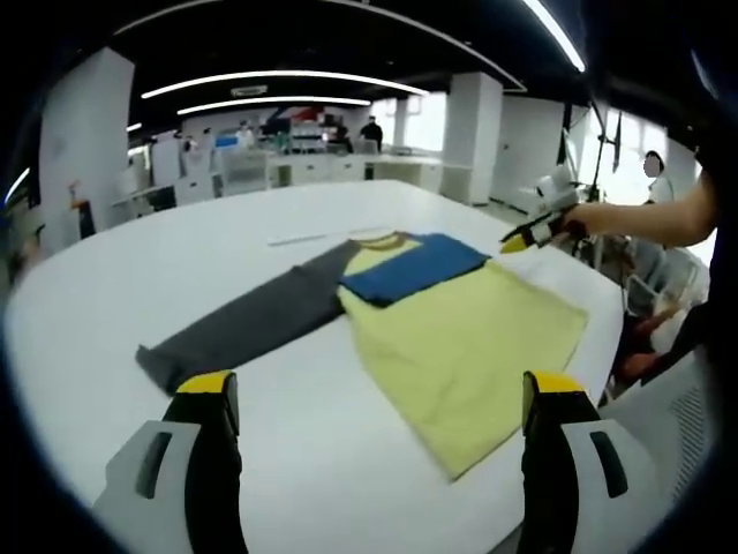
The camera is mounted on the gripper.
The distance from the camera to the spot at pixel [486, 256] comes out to 467mm.
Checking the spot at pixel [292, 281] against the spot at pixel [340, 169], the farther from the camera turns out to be the spot at pixel [340, 169].
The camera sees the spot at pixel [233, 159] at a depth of 1808mm.
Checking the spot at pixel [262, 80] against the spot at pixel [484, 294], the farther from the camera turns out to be the spot at pixel [262, 80].
